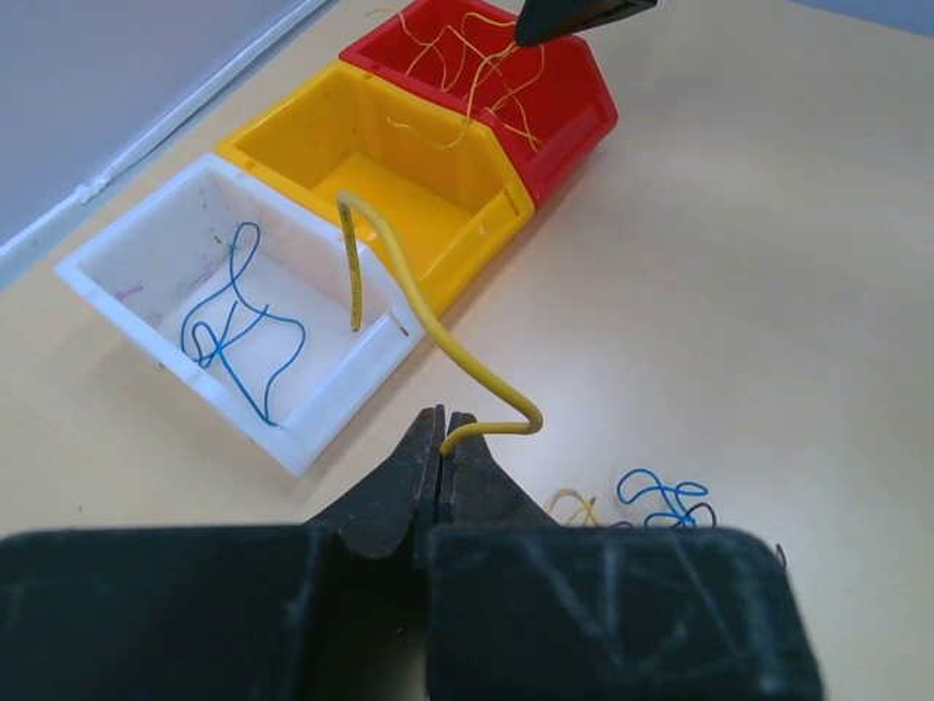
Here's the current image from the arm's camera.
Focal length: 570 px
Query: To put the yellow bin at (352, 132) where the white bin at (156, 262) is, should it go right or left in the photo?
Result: Left
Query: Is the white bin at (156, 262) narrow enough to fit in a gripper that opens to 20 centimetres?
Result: Yes
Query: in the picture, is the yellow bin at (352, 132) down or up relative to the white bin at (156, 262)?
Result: Up
